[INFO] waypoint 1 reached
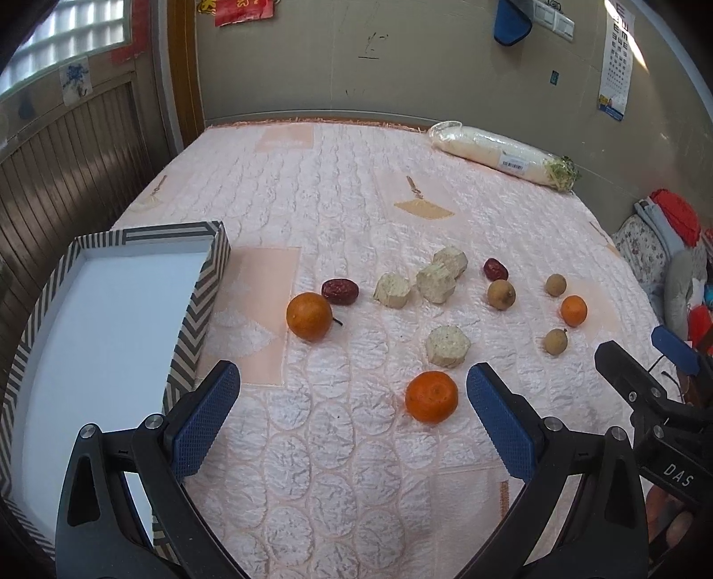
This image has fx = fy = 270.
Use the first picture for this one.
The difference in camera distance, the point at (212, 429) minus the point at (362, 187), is -256mm.
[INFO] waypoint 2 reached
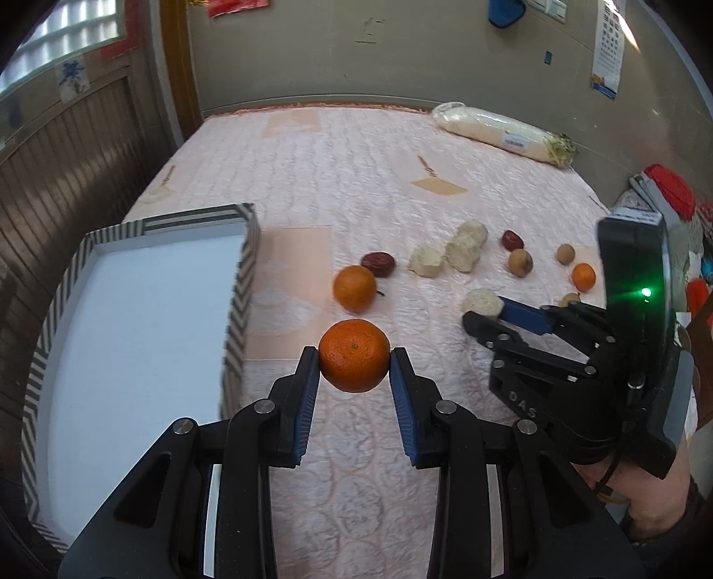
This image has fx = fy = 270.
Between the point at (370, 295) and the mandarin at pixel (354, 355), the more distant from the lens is the point at (370, 295).
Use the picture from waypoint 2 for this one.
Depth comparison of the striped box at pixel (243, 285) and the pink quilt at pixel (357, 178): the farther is the pink quilt.
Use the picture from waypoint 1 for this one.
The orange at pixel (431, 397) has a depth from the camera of 150mm.
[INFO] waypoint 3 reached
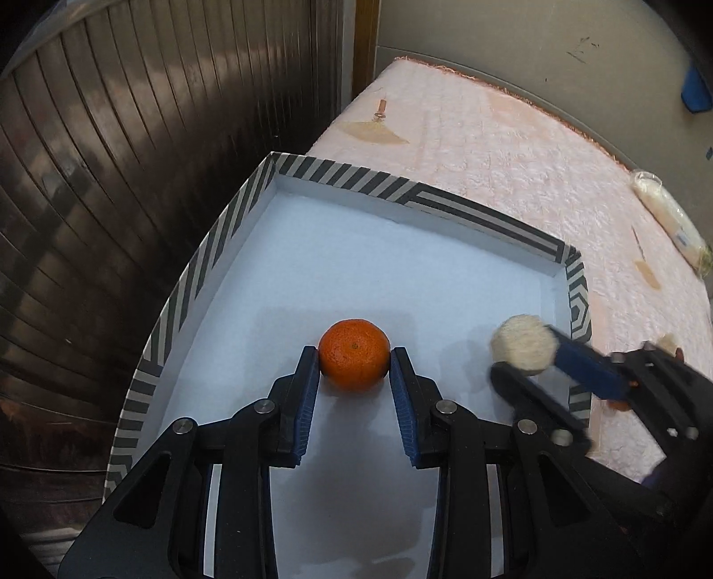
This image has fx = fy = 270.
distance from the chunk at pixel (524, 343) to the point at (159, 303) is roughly 336mm
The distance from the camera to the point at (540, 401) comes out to 82mm.
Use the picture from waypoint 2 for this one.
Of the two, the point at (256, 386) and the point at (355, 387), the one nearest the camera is the point at (355, 387).
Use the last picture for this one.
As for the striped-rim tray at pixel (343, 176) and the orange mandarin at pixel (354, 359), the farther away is the striped-rim tray.
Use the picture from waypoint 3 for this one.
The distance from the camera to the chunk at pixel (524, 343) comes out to 105mm.
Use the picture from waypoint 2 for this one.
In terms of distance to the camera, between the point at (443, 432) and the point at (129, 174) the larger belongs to the point at (129, 174).
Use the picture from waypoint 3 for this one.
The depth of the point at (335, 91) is 492mm.
